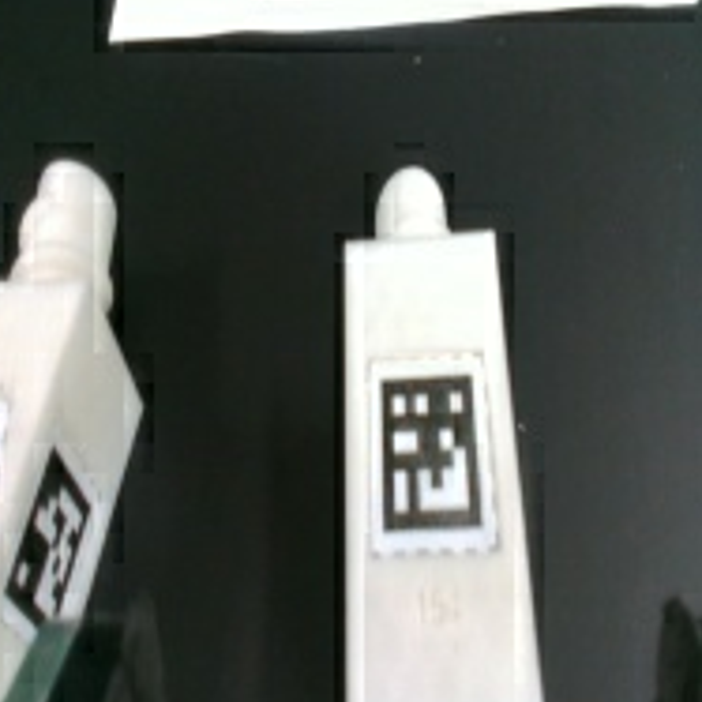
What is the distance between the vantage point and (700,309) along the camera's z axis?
169 millimetres

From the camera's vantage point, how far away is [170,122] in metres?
0.204

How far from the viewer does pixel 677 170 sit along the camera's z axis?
18.4 centimetres

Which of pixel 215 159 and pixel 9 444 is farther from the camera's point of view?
pixel 215 159

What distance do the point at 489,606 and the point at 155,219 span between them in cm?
12.9

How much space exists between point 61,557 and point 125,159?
8.6 centimetres

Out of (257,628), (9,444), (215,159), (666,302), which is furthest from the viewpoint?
(215,159)

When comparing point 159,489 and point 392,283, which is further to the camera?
point 159,489

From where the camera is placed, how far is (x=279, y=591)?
15.1 centimetres

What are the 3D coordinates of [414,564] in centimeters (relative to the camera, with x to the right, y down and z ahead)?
(1.2, 2.3, 11.5)

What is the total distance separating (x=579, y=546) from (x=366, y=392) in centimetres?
6.4

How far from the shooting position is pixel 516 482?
11.8 cm

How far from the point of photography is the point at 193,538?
0.157m

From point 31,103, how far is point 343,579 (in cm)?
14.8

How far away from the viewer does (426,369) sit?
0.128 meters

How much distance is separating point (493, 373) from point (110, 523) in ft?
0.336

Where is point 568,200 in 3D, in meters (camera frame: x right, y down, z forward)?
(0.068, -0.026, 0.183)

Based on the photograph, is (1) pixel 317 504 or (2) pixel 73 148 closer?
(1) pixel 317 504

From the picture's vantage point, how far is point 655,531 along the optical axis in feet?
0.491

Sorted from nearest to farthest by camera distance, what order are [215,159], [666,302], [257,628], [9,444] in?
1. [9,444]
2. [257,628]
3. [666,302]
4. [215,159]

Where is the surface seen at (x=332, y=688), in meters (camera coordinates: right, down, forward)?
(-0.004, 0.046, 0.143)

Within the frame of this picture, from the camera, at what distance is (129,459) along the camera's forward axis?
0.165 meters
